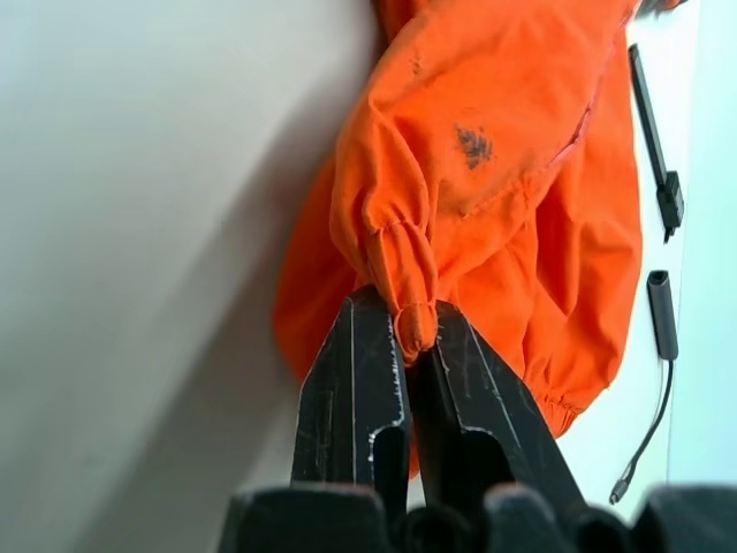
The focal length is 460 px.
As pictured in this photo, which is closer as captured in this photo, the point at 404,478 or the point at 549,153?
the point at 404,478

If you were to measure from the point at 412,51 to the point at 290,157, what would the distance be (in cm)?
4.7

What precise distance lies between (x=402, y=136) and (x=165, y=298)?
6.7cm

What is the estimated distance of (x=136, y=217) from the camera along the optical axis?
0.104 m

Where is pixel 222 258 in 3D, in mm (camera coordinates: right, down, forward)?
(-38, -4, 119)

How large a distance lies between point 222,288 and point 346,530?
0.276 feet

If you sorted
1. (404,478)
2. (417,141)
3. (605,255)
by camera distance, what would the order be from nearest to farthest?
(404,478)
(417,141)
(605,255)

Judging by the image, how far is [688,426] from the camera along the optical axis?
52.2 centimetres

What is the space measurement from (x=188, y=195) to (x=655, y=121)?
0.437 m

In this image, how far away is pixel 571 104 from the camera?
0.451ft

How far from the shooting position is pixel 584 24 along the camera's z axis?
14.4cm

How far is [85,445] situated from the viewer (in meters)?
0.099

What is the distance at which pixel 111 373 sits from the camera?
4.00 inches

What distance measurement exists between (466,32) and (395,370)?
0.094 metres

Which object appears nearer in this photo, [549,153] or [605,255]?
[549,153]

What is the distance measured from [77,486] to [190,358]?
0.116 feet

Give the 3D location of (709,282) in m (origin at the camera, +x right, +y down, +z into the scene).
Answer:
(0.390, 0.010, 0.514)

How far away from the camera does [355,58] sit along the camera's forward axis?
6.06 inches

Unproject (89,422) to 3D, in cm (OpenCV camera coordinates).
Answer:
(-6.1, 3.3, 9.9)

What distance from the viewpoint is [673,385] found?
533mm

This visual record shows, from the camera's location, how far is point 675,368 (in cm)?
53.2

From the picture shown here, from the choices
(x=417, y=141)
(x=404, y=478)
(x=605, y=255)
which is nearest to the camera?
(x=404, y=478)

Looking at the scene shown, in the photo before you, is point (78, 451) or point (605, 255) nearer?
point (78, 451)
